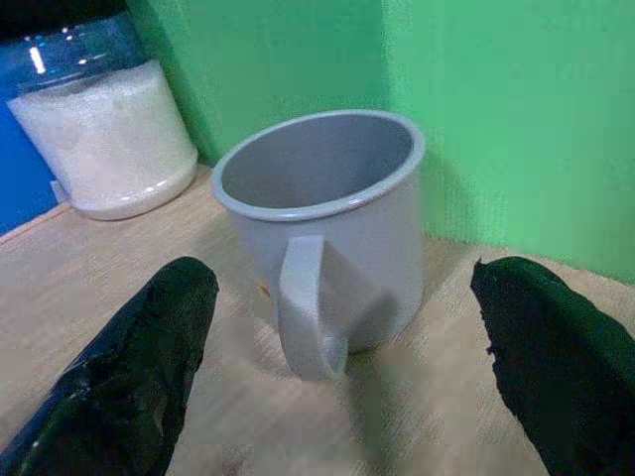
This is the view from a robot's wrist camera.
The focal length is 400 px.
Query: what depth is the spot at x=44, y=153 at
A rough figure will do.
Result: 12 inches
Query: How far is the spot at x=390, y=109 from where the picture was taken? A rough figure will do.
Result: 9 inches
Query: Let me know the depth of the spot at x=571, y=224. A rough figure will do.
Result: 7 inches
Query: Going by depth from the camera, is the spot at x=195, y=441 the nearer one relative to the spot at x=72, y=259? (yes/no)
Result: yes
